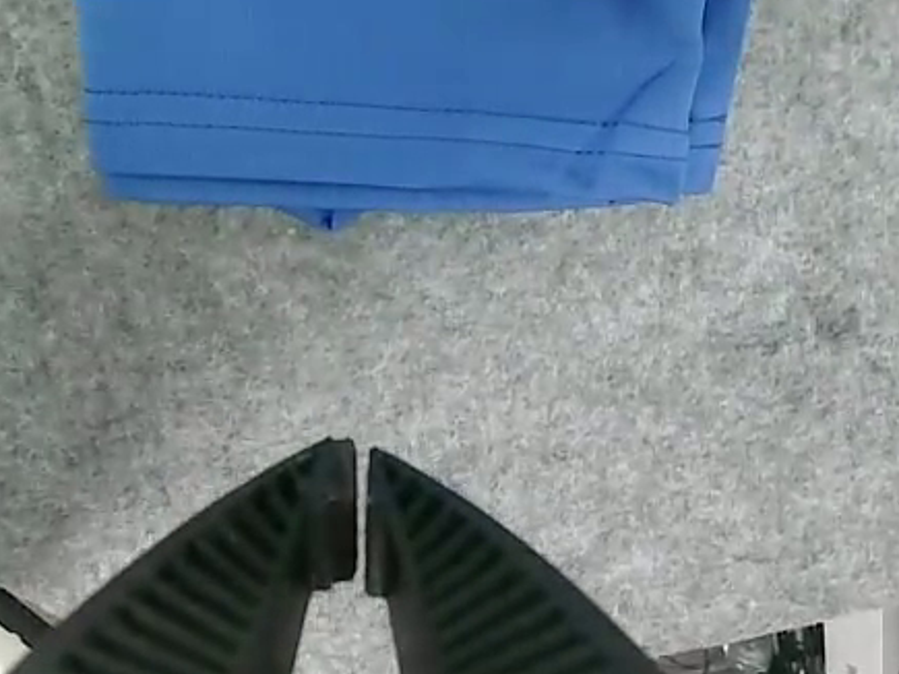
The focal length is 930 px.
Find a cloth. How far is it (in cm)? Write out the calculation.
Location: (455, 15)
Edges: (81, 22), (745, 22)
Apparent size = 745 - 81 = 664 px
Physical size ≈ 14.9 cm
Depth = focal length · physical size / apparent size = 930 · 14.9 / 664 = 20.9 cm
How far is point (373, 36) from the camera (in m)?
0.202
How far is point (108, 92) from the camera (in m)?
0.196
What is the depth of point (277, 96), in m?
0.201
